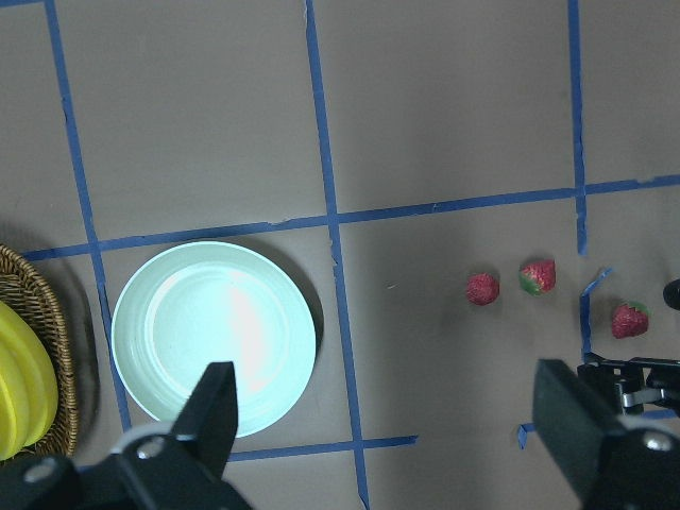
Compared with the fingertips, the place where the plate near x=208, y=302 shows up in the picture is higher.
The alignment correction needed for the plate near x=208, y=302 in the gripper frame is 16 cm left and 8 cm down.
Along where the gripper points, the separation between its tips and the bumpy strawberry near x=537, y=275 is 30 cm.
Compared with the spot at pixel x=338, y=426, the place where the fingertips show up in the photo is higher.
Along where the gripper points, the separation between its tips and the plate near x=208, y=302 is 32 cm.
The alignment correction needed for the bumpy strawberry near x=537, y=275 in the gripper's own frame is 16 cm right and 4 cm down.
